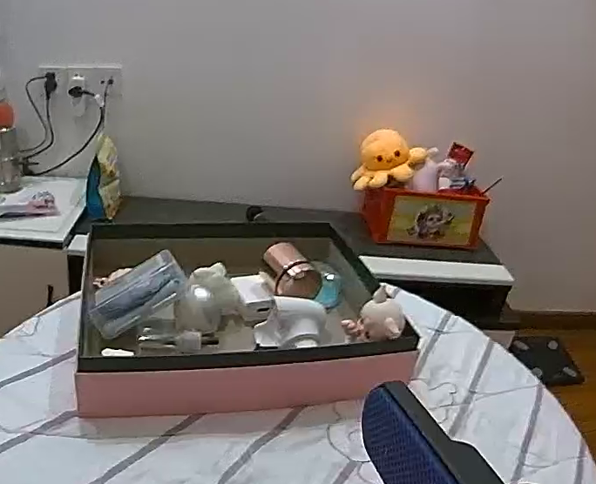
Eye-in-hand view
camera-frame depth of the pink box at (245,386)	40.6 centimetres
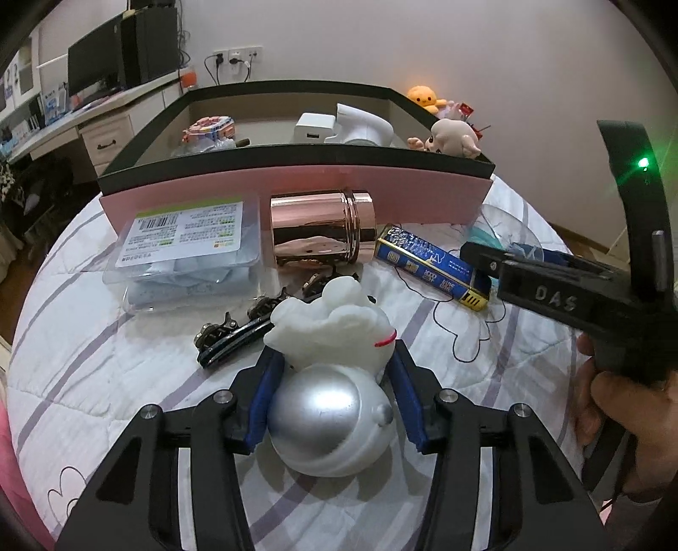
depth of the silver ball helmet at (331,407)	6.9 centimetres
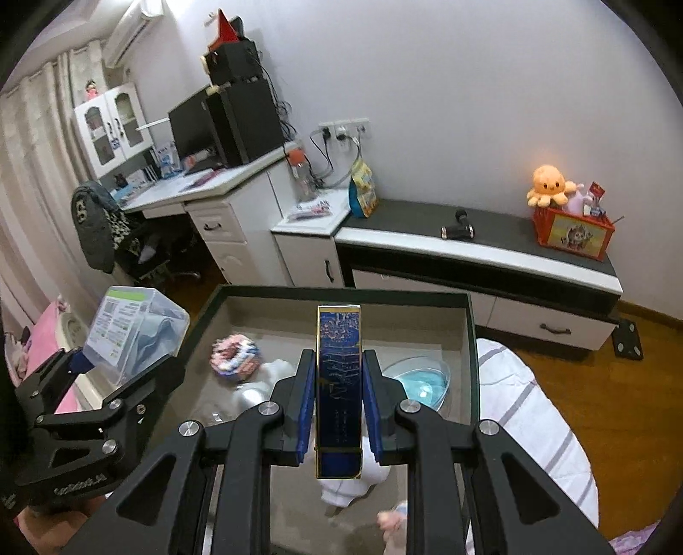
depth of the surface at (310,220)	107.6 centimetres
